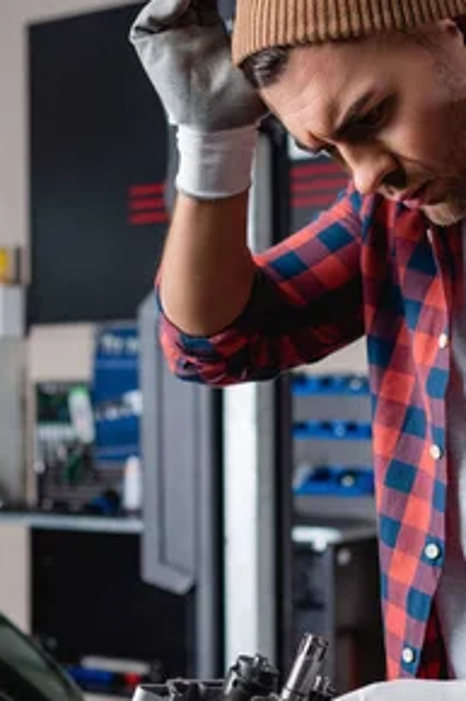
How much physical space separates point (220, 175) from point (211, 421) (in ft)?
5.31

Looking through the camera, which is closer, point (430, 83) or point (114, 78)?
point (430, 83)

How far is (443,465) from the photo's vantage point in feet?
3.94

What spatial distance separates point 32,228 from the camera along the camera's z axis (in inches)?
178

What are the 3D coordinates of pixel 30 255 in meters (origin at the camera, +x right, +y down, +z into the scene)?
(-0.64, -0.30, 4.53)

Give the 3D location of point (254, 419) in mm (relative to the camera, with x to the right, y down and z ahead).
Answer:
(42, 134, 2800)

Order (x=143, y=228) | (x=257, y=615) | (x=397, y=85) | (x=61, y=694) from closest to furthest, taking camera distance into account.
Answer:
(x=397, y=85), (x=61, y=694), (x=257, y=615), (x=143, y=228)

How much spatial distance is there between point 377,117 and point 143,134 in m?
3.33

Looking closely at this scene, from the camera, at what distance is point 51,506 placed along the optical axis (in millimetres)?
4004

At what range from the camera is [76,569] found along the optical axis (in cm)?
435

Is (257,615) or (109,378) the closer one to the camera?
(257,615)

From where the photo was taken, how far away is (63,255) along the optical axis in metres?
4.45

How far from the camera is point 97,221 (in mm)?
4405

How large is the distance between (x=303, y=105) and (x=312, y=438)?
2.65 m

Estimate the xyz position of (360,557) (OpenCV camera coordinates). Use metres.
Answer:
(0.29, 0.47, 3.26)

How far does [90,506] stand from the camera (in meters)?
3.87

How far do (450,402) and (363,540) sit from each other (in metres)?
2.05

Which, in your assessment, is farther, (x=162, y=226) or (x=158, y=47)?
(x=162, y=226)

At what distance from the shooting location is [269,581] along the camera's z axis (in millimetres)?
2822

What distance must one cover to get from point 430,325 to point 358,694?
1.25 ft

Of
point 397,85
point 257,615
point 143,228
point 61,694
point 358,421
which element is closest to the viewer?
point 397,85

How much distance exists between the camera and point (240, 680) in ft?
3.16
